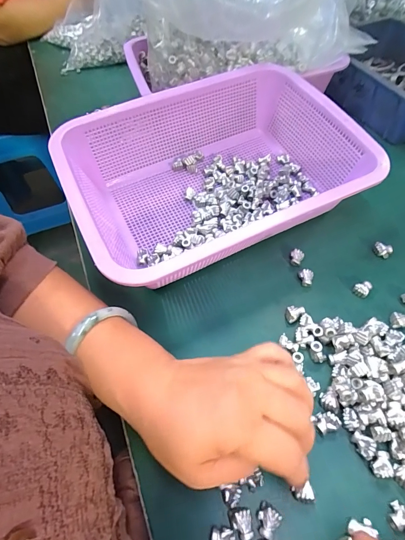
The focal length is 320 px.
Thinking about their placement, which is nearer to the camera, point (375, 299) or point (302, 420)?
point (302, 420)

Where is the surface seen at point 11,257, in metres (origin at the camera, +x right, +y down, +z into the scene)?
(-0.148, -0.010, 0.253)

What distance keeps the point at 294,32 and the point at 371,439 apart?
1.489 feet

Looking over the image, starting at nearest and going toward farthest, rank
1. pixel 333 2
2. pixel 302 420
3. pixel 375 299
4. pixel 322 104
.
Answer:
pixel 302 420 → pixel 375 299 → pixel 322 104 → pixel 333 2

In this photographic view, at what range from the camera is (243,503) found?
0.229 meters

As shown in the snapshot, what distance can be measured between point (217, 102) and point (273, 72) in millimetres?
78

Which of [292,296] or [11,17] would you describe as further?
[11,17]

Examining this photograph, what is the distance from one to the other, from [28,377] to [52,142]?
253 millimetres

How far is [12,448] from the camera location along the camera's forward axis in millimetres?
143

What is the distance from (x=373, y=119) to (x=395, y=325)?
0.334 metres

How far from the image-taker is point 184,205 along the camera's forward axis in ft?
1.266

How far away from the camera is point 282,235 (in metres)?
0.363

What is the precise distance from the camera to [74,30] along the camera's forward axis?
2.315 feet

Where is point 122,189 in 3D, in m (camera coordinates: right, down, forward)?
(-0.100, -0.102, 0.401)

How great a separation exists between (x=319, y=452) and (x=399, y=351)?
0.355 feet

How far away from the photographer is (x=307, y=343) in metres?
0.287

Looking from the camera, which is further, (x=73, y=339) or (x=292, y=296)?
(x=292, y=296)

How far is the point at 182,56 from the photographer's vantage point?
0.398 meters

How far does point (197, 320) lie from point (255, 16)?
0.346m

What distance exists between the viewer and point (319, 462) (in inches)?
9.51

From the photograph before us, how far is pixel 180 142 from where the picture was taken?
1.383 feet

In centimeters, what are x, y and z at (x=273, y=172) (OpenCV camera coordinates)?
(9.1, -12.5, 40.3)

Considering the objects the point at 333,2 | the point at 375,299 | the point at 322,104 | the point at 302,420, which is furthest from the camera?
the point at 333,2
